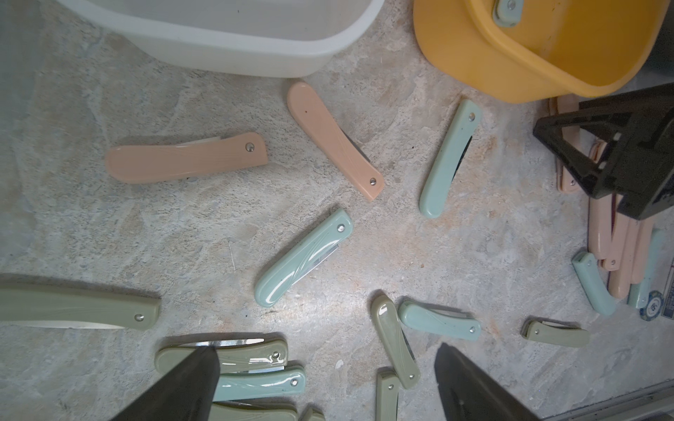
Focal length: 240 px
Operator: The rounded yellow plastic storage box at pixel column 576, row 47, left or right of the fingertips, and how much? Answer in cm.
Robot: Right: 20.7 centimetres
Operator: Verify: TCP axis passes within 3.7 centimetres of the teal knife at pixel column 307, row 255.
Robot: Yes
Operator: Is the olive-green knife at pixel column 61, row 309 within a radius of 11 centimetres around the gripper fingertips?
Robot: No
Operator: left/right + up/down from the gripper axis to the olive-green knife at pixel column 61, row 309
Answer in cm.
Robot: Left: 17.3 centimetres, then down: 2.9 centimetres
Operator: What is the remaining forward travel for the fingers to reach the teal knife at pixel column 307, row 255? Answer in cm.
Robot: About 9.3 centimetres
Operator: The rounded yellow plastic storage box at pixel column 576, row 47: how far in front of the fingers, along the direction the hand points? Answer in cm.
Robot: About 17.4 centimetres
